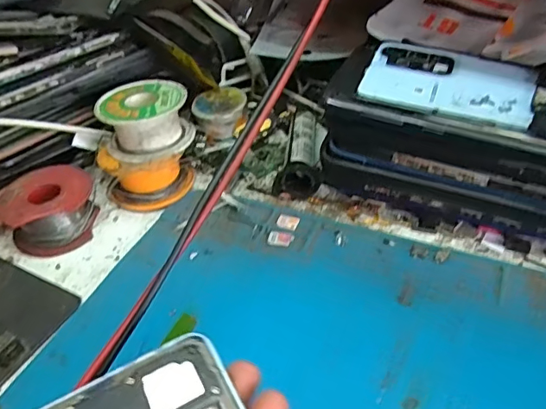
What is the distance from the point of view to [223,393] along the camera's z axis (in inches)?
6.37

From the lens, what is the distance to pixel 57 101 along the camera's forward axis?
33.6 centimetres

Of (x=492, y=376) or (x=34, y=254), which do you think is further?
(x=34, y=254)

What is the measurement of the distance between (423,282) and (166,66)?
247 millimetres

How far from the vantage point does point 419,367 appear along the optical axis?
0.720 feet

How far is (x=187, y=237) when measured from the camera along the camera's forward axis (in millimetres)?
223

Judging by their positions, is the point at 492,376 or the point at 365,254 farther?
the point at 365,254

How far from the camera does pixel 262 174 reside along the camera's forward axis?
1.098 ft

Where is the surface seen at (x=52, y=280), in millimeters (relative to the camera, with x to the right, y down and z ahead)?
(-120, 41, 279)

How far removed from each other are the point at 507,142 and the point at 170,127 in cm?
18.8

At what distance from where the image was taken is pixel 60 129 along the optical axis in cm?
33.0

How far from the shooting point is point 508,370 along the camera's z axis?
213mm

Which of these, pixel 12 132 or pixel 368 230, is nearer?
pixel 368 230

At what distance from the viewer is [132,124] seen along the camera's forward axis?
289mm

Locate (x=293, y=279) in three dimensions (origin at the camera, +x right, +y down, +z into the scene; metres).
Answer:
(0.011, 0.039, 0.264)

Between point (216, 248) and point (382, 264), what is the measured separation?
0.092m

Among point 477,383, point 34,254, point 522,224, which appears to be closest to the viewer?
point 477,383

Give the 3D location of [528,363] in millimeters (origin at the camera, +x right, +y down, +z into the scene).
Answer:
(112, 70, 215)

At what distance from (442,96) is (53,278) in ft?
0.752

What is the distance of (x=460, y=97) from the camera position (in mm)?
251

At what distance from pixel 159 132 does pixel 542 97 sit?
21.1cm

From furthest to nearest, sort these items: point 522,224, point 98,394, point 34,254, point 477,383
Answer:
point 34,254 → point 522,224 → point 477,383 → point 98,394
